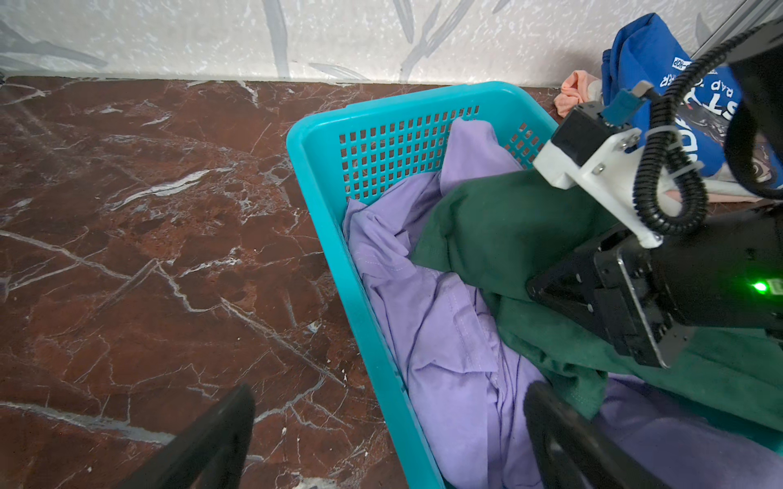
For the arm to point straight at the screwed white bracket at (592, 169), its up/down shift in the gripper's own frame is 5 cm up.
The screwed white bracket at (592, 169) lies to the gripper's right.
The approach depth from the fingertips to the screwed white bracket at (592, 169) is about 10 cm.
